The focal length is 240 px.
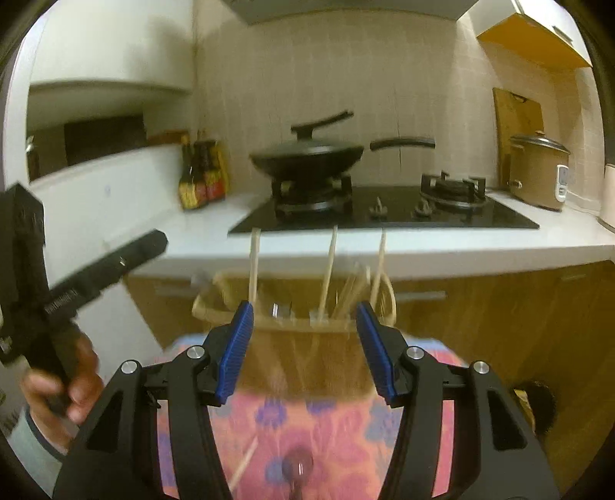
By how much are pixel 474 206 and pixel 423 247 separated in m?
0.31

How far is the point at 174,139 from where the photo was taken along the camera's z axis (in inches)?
29.02

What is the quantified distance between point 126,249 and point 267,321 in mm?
122

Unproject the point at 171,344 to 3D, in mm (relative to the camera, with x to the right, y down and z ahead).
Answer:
(-421, 293, 606)

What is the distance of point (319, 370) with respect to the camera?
21.2 cm

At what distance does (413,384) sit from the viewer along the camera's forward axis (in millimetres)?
63

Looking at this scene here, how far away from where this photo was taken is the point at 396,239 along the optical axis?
37.8 cm

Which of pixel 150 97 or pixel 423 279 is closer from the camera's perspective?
pixel 423 279

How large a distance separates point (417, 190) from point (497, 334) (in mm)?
498

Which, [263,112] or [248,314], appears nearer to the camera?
[248,314]

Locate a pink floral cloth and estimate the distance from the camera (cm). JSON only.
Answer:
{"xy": [330, 430], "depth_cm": 20.9}

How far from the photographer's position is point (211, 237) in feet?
1.59

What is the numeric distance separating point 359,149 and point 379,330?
0.55 metres

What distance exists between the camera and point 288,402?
9.79 inches

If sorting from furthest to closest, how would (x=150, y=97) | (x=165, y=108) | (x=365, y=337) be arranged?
(x=165, y=108) → (x=150, y=97) → (x=365, y=337)

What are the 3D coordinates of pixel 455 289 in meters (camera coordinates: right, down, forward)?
(0.274, 0.071, 0.367)

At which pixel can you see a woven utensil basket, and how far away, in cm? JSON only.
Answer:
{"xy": [307, 357], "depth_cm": 20.3}

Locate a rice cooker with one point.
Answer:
(538, 173)

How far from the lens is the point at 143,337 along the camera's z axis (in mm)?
559

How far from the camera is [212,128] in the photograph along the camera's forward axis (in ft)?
2.80
